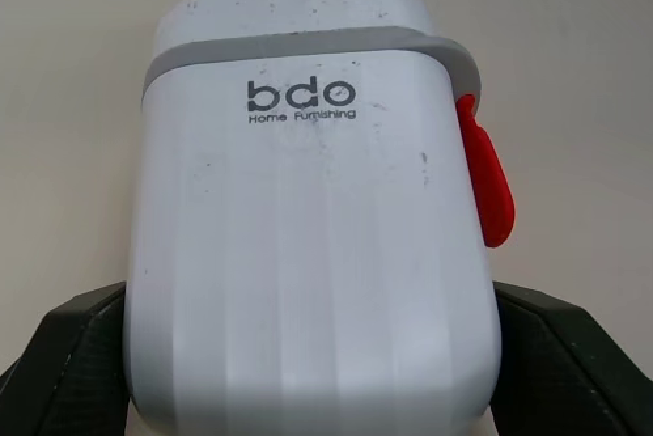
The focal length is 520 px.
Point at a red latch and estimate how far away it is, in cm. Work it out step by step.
Position in the image: (494, 197)
Endpoints: (471, 95), (503, 242)
Apparent size = √((503 - 471)² + (242 - 95)²) = 150 px
Actual size ≈ 3.0 cm
Distance = focal length × actual size / apparent size = 520 × 3.0 / 150 = 10.4 cm
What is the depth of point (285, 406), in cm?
6.8
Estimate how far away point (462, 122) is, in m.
0.10
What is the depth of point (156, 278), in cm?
7.7
